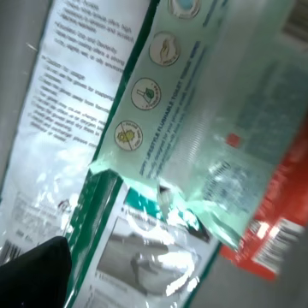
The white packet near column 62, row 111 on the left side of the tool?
yep
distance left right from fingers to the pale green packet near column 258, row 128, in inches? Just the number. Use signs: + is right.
1.1
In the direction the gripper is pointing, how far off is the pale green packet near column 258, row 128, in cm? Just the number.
3.5
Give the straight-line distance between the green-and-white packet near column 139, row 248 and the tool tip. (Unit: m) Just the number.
0.069
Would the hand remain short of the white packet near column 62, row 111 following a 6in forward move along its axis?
nope
